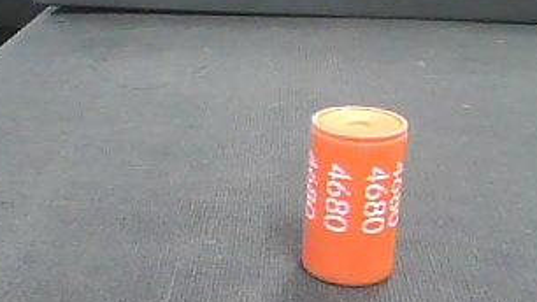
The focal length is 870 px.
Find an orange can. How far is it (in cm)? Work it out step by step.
Location: (358, 144)
Opposite edges: (344, 285), (362, 107)
Apparent span = √((362 − 344)² + (285 − 107)²) = 179 px
Physical span ≈ 8.8 cm
Depth = focal length × physical span ÷ apparent span = 870 × 8.8 ÷ 179 = 42.8 cm
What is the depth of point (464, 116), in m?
0.659
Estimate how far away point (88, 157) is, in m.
0.589
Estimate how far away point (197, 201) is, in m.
0.521
